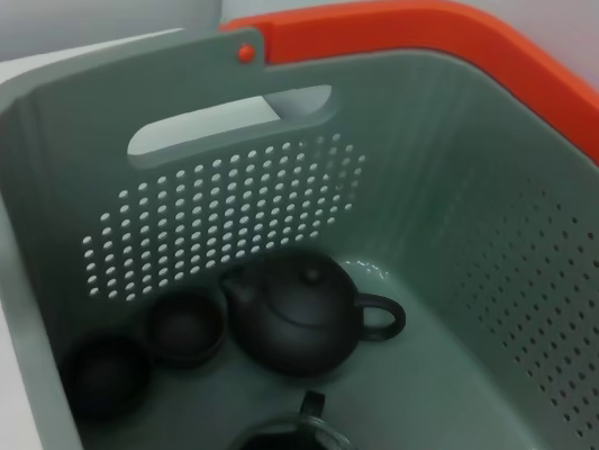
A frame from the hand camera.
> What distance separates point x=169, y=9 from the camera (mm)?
approximately 637 mm
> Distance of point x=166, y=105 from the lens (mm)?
approximately 296 mm
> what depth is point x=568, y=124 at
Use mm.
approximately 303 mm
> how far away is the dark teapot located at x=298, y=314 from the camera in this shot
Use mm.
approximately 355 mm
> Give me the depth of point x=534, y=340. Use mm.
approximately 361 mm
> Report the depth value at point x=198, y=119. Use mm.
approximately 538 mm
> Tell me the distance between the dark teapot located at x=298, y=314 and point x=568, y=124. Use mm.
approximately 159 mm
